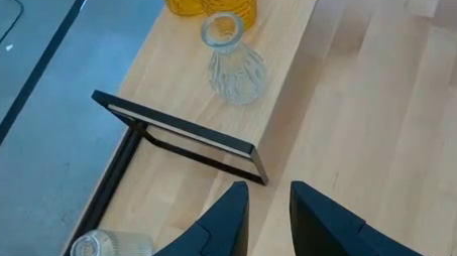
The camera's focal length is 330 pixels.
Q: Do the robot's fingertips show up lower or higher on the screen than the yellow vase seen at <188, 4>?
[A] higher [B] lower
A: [B]
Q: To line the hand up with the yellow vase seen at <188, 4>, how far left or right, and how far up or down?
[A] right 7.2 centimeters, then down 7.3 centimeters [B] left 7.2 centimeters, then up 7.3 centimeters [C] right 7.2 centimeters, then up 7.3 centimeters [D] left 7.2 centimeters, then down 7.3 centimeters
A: [B]
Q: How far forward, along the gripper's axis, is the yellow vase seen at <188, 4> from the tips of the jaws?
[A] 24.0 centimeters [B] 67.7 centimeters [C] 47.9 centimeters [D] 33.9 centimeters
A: [D]
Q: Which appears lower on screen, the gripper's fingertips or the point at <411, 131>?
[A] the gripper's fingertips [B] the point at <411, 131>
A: [A]
